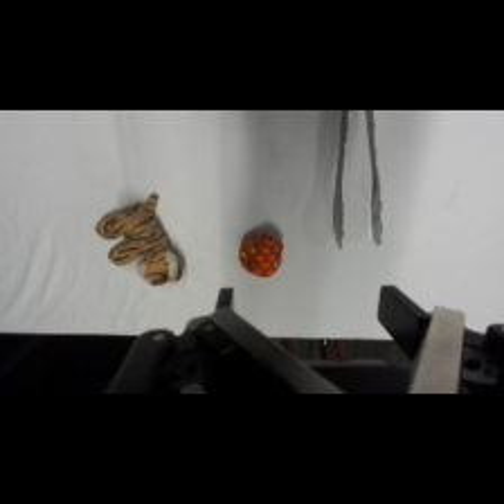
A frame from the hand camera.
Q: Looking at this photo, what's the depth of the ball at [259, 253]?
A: 38.9 centimetres
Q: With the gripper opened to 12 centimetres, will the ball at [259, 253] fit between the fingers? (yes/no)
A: Yes
